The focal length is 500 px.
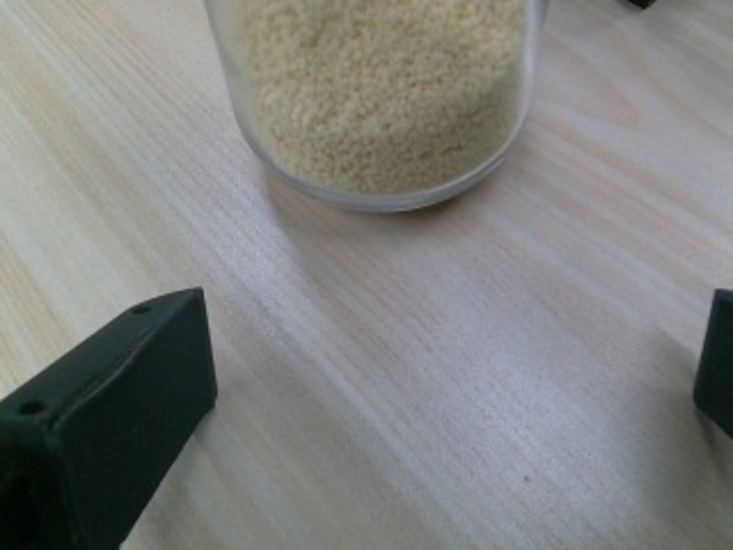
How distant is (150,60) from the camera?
0.513ft

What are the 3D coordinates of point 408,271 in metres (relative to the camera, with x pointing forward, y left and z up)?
(0.116, -0.010, 0.001)

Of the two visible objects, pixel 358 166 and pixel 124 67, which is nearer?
pixel 358 166

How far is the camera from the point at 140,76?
153mm

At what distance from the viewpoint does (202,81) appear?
0.151m

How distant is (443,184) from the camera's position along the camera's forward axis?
10.8cm

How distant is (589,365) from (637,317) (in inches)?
0.66

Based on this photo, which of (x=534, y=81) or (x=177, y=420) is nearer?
(x=177, y=420)

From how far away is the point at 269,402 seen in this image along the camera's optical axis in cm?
10.4

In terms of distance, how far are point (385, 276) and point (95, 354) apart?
64mm

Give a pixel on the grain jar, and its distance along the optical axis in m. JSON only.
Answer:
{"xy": [376, 95], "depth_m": 0.091}

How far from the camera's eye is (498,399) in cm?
10.1

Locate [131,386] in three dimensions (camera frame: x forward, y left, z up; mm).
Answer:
(66, 30, -14)

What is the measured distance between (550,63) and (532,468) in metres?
0.116

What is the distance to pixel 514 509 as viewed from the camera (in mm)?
91

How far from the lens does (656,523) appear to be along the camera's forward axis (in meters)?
0.088

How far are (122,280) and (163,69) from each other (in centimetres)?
7.1
